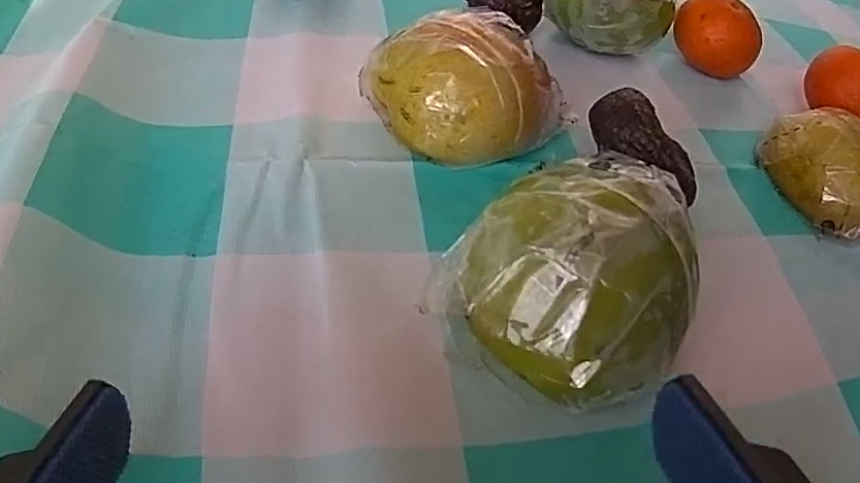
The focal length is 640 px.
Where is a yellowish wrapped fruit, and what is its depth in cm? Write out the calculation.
Pixel: (459, 88)
Opposite edges: (417, 21), (507, 158)
Span in pixels = √((507 - 417)² + (158 - 21)²) = 164 px
True span ≈ 5.2 cm
Distance from the camera = focal length × true span / span in pixels = 640 × 5.2 / 164 = 20.3 cm
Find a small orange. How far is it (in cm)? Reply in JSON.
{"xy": [718, 33], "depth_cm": 23.7}
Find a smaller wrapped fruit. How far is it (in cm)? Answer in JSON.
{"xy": [826, 172], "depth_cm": 18.4}
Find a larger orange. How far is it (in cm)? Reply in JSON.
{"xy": [849, 88], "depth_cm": 21.2}
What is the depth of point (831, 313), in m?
0.165
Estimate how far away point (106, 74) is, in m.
0.202
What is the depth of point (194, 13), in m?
0.253
